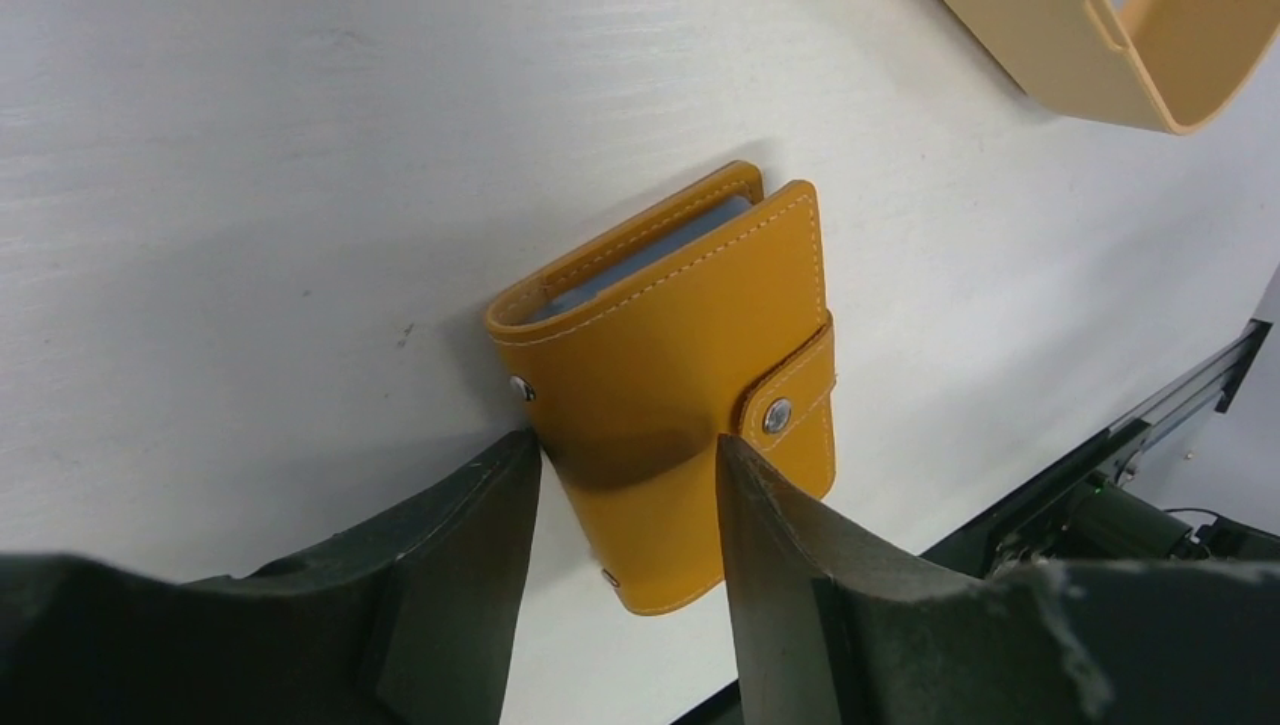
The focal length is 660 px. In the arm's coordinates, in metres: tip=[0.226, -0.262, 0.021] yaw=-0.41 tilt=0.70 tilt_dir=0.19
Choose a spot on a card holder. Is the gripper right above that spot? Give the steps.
Card holder: at (664, 333)
Where the gripper would land: (628, 442)
Offset right in the picture ≈ 0.006 m
Offset up in the picture ≈ 0.029 m
Picture right, in the arm's axes = (cos(yaw), sin(yaw)) = (cos(-0.41), sin(-0.41)) = (0.917, -0.399)
Picture up, in the arm's axes = (-sin(yaw), cos(yaw)) = (0.399, 0.917)
Move = offset right × picture right + offset up × picture up = 0.006 × (0.917, -0.399) + 0.029 × (0.399, 0.917) = (0.017, 0.024) m
New position = tip + move = (0.226, -0.262) + (0.017, 0.024) = (0.243, -0.238) m
Length of the move = √(0.017² + 0.024²) = 0.029 m
Lined up (within 0.02 m)? 0.029 ≥ 0.02, so no
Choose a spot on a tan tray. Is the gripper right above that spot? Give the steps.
Tan tray: at (1122, 56)
Where the gripper would land: (628, 442)
Offset right in the picture ≈ 0.116 m
Offset up in the picture ≈ 0.077 m
Picture right, in the arm's axes = (cos(yaw), sin(yaw)) = (cos(-0.41), sin(-0.41)) = (0.917, -0.399)
Picture up, in the arm's axes = (-sin(yaw), cos(yaw)) = (0.399, 0.917)
Move = offset right × picture right + offset up × picture up = 0.116 × (0.917, -0.399) + 0.077 × (0.399, 0.917) = (0.137, 0.024) m
New position = tip + move = (0.226, -0.262) + (0.137, 0.024) = (0.363, -0.238) m
Length of the move = √(0.137² + 0.024²) = 0.139 m
Lined up (within 0.02 m)? 0.139 ≥ 0.02, so no
